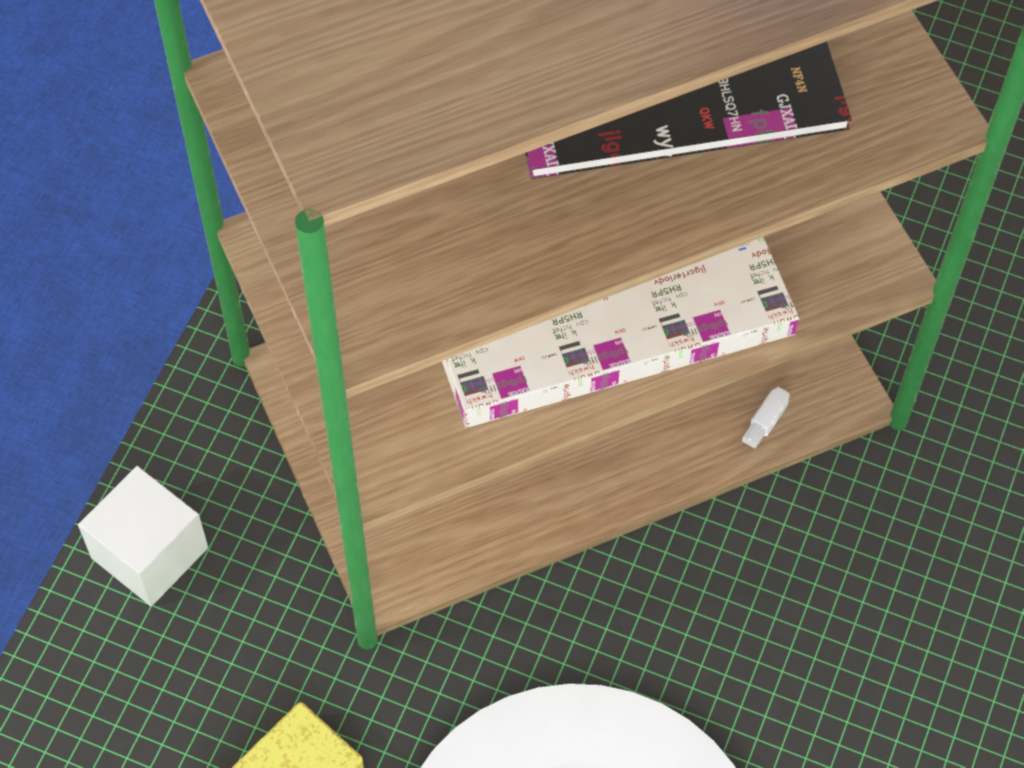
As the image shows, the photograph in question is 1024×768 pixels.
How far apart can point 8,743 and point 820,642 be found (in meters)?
0.58

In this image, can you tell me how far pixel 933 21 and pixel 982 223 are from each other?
20.3cm

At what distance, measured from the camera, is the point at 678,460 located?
163.5cm

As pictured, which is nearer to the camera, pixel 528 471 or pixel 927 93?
pixel 927 93

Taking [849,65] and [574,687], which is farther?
[574,687]

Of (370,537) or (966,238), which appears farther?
(370,537)

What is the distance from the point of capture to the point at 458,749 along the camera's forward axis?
4.994ft

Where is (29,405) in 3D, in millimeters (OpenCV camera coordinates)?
(-575, 26, 2601)

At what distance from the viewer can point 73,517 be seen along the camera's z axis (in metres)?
2.53

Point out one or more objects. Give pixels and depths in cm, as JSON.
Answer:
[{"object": "plug", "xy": [766, 416], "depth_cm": 163.7}]

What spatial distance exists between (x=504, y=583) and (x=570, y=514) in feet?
0.23

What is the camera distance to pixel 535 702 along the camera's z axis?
5.047 ft

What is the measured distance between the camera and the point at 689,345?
1.44m

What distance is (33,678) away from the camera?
5.118 ft

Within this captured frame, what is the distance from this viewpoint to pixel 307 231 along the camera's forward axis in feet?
3.55

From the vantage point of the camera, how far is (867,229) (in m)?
1.52

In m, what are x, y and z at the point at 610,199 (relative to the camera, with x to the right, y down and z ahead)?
(0.059, -0.111, 1.309)

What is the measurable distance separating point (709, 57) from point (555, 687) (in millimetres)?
566
